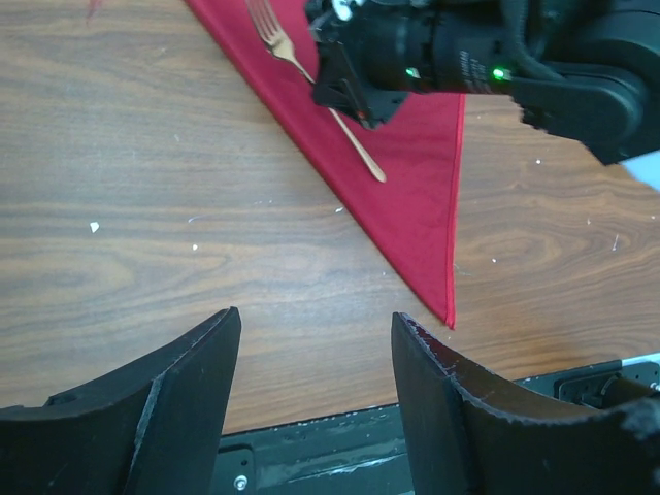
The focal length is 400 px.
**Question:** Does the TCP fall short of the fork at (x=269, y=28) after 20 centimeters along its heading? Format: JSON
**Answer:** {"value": true}

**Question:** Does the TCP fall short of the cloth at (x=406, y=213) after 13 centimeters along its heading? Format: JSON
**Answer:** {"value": true}

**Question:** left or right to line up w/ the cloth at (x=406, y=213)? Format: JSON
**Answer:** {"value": "right"}

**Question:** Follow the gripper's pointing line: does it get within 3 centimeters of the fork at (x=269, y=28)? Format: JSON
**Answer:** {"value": false}

